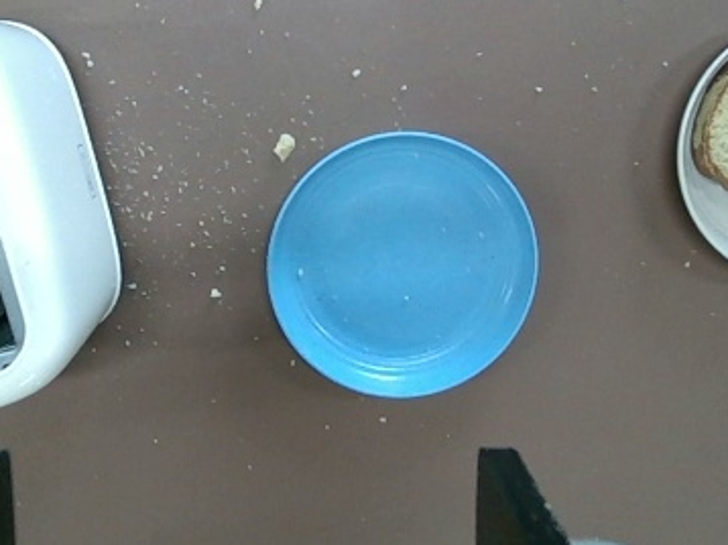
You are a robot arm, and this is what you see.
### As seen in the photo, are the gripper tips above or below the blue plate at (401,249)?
below

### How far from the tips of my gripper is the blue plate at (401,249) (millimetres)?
about 433 mm

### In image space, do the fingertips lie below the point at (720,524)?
no

